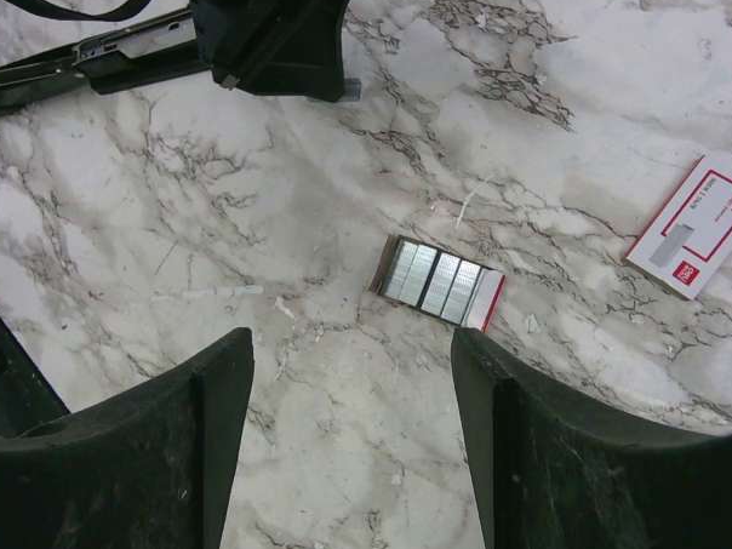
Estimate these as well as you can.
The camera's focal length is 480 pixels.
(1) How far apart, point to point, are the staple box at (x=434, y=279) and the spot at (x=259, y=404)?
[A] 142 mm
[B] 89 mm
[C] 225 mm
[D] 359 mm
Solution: A
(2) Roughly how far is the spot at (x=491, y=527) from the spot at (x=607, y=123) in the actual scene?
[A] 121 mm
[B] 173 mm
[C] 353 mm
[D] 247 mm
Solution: D
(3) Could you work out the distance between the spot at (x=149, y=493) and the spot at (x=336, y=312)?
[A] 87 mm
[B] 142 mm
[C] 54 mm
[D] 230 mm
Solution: D
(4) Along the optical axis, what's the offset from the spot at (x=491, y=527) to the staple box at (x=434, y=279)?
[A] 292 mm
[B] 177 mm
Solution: B
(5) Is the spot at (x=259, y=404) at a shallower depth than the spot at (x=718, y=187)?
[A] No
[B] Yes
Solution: A
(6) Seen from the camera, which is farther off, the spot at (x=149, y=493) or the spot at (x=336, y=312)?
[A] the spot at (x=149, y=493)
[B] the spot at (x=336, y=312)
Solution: B
